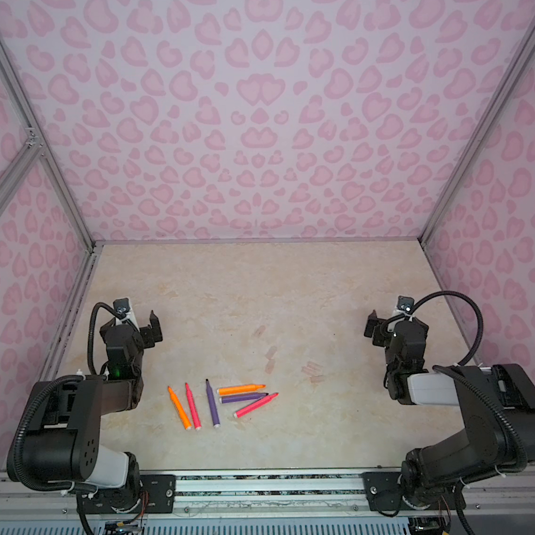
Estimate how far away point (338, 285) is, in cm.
111.2
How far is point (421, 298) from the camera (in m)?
0.774
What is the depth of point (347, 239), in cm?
125.6
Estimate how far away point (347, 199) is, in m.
1.147
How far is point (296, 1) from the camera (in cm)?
75.5
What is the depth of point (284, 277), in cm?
113.3
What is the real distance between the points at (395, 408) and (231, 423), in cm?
40.6
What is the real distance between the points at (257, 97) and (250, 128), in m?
0.083
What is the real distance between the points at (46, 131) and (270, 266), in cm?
75.1
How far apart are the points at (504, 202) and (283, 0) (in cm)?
73.3
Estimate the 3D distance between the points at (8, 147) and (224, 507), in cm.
97.0
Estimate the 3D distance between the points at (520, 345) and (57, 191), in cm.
132.3
